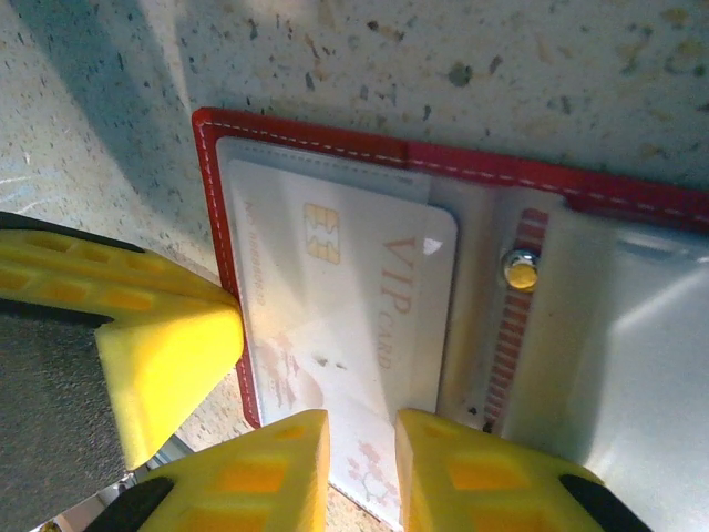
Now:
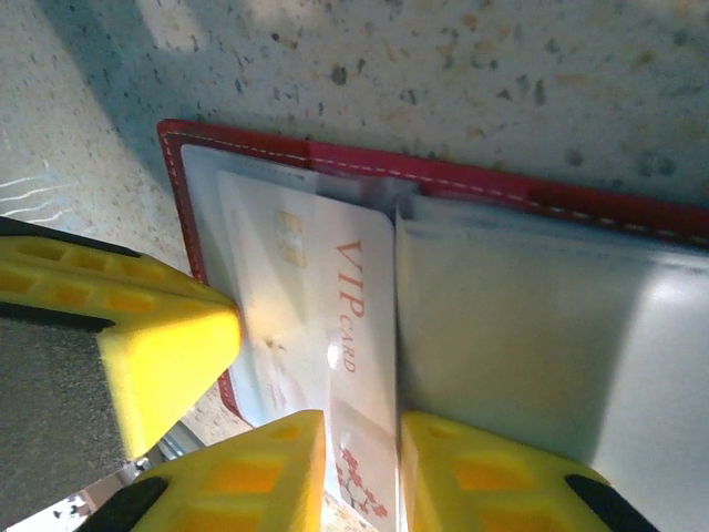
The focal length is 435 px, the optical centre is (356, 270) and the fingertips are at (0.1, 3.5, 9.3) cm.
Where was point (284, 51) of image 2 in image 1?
[382, 43]
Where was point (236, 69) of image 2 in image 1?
[309, 61]
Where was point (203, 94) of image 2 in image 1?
[256, 89]
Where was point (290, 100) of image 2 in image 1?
[383, 100]
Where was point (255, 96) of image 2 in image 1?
[332, 94]
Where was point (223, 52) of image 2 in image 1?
[292, 41]
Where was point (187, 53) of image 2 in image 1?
[240, 40]
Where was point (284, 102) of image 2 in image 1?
[373, 103]
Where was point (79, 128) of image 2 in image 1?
[77, 119]
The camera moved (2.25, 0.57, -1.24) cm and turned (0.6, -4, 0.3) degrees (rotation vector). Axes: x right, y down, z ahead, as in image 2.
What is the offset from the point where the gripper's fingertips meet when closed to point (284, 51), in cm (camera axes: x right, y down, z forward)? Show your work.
Match in image 1: (382, 43)
Lens distortion: small
Without the rotation = (382, 43) rotated by (-0.6, 4, -0.3) degrees = (411, 47)
Parallax in x = 411 - 284 = 127 px
Pixels from centre = 411 - 356 = 55 px
Depth = (focal length * move right - pixels from centre * move ahead) / parallax = (435 * 2.25 - 55 * (-1.24)) / 127 = (978.75 - (-68.2)) / 127 = 1046.95 / 127 = 8.2 cm
Right of the camera = (x - centre x) * depth / focal length = (284 - 356) * 8.2 / 435 = -1.4 cm
Down from the camera = (y - centre y) * depth / focal length = (51 - 270) * 8.2 / 435 = -4.1 cm
From the fingertips = (right, down, depth) - fingertips = (-1.4, -4.1, 8.2) - (0.1, 3.5, 9.3) = (-1.5, -7.6, -1.1) cm
Between the fingers? no
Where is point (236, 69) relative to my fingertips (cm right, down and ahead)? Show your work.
Match in image 1: (309, 61)
Lens distortion: small
Without the rotation = (309, 61) rotated by (-0.6, 4, -0.3) degrees = (339, 68)
Parallax in x = 339 - 236 = 103 px
Pixels from centre = 339 - 356 = -17 px
Depth = (focal length * move right - pixels from centre * move ahead) / parallax = (435 * 2.25 - (-17) * (-1.24)) / 103 = (978.75 - 21.08) / 103 = 957.67 / 103 = 9.3 cm
Right of the camera = (x - centre x) * depth / focal length = (236 - 356) * 9.3 / 435 = -2.6 cm
Down from the camera = (y - centre y) * depth / focal length = (69 - 270) * 9.3 / 435 = -4.3 cm
From the fingertips = (right, down, depth) - fingertips = (-2.6, -4.3, 9.3) - (0.1, 3.5, 9.3) = (-2.7, -7.8, 0.0) cm
Between the fingers? no
